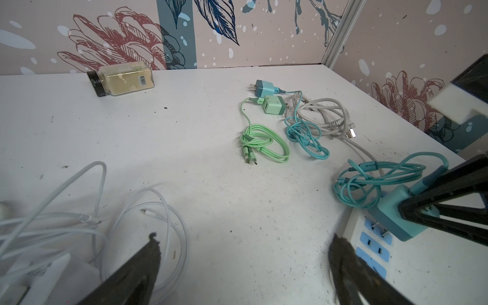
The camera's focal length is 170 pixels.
Suppose the strip at [369, 252] stays put and the gripper edges right from the camera's view. Does the gap between them shrink?
Options: yes | no
yes
Scanning the camera image from right to left, does the plug at [390, 211] show up earlier than the gripper?
Options: yes | no
yes
